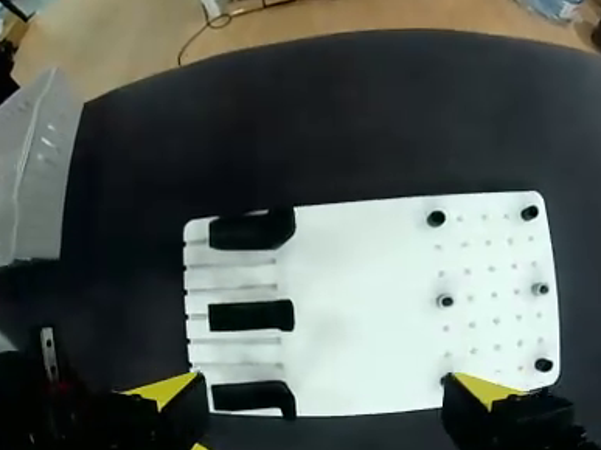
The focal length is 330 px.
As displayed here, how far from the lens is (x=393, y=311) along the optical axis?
8.61 inches

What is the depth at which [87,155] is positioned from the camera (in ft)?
1.072

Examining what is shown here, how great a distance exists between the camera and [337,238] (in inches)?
9.36

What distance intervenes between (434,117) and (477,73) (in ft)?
0.248

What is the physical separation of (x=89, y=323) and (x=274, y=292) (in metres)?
0.208

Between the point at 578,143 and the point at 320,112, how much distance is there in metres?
0.247

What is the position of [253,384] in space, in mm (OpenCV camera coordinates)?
(-35, 111, 212)

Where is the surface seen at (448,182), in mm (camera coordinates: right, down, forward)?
(114, -36, 238)

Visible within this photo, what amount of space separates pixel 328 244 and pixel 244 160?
0.105 m

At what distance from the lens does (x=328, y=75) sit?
0.929 ft

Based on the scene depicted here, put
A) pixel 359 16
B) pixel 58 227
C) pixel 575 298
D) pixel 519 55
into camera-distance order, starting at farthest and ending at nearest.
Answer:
1. pixel 359 16
2. pixel 58 227
3. pixel 519 55
4. pixel 575 298

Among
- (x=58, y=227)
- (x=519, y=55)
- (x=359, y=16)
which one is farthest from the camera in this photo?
(x=359, y=16)

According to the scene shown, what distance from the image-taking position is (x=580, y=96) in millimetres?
231

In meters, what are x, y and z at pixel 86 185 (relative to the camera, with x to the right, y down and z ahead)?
(-0.245, -0.052, 0.316)

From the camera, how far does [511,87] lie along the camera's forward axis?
247mm

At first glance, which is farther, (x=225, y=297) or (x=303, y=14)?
(x=303, y=14)

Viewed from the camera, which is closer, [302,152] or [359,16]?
[302,152]

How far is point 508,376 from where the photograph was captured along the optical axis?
189 millimetres

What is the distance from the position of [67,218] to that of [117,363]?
0.582 ft

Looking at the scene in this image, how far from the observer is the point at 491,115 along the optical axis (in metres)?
0.244

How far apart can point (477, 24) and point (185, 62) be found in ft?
4.350

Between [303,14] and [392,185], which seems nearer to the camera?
[392,185]

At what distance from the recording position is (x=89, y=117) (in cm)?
34.5
